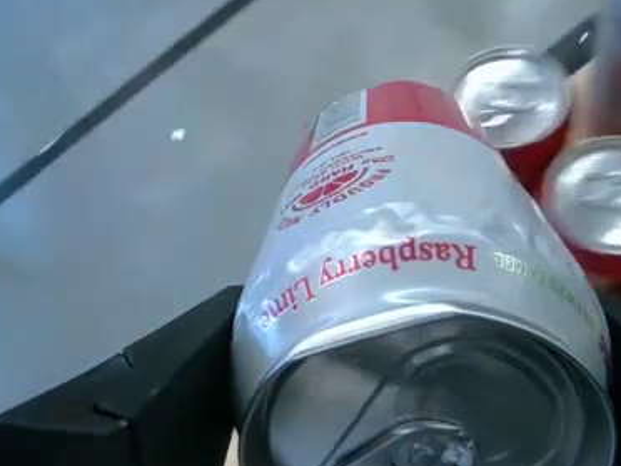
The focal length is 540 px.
camera-nearest of the spot at pixel (136, 99) and the spot at pixel (142, 303): spot at pixel (142, 303)
the spot at pixel (119, 248) distance from lens (m): 1.7
farther from lens, the spot at pixel (92, 233) or the spot at pixel (406, 443): spot at pixel (92, 233)
the spot at pixel (264, 131)-the spot at pixel (411, 460) closer to camera: spot at pixel (411, 460)
